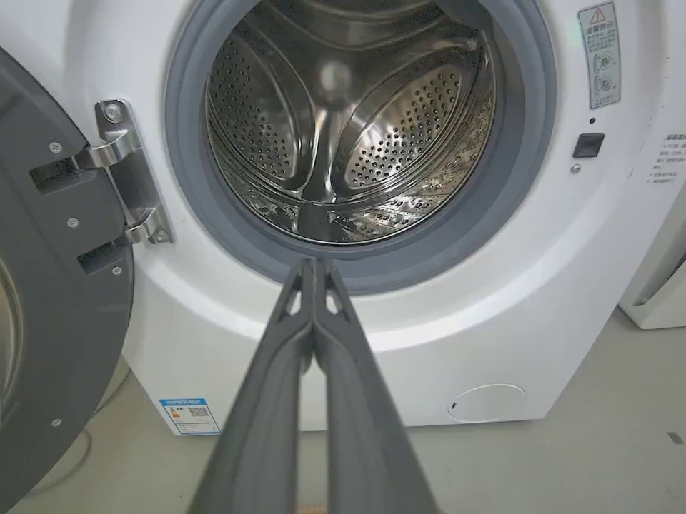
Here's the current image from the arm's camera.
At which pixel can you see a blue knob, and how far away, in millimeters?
I can't find the blue knob in this picture.
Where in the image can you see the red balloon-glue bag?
The camera can't see the red balloon-glue bag from here.
